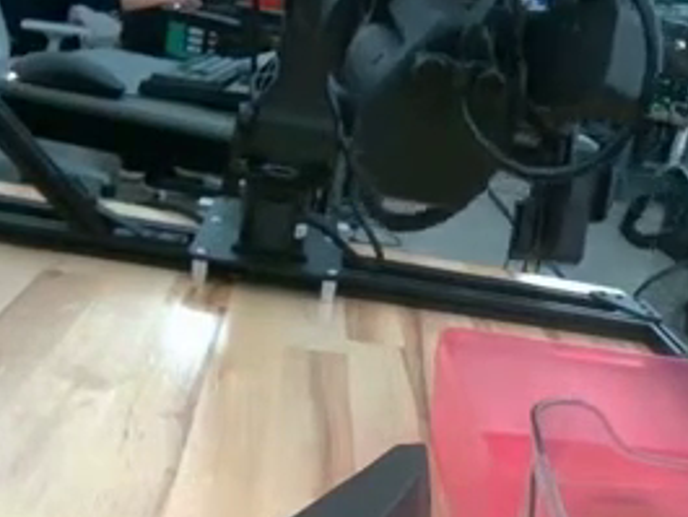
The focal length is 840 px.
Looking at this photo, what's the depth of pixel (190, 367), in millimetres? Approx. 570 millimetres
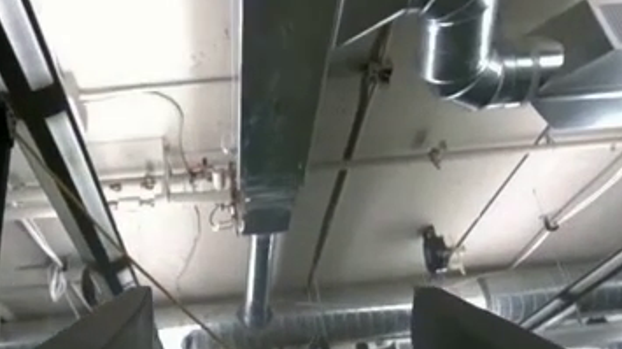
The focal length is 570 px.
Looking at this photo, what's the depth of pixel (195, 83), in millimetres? Approx. 2630 millimetres
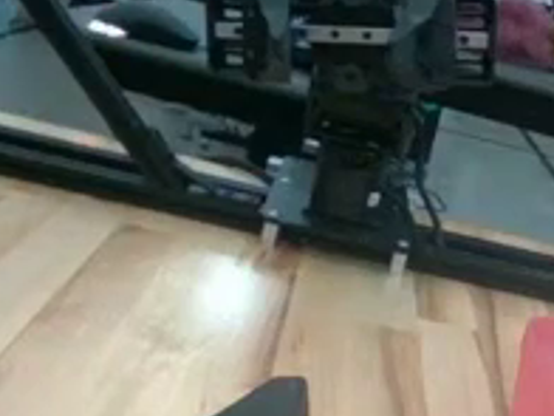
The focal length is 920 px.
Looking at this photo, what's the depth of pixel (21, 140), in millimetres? Approx. 803 millimetres
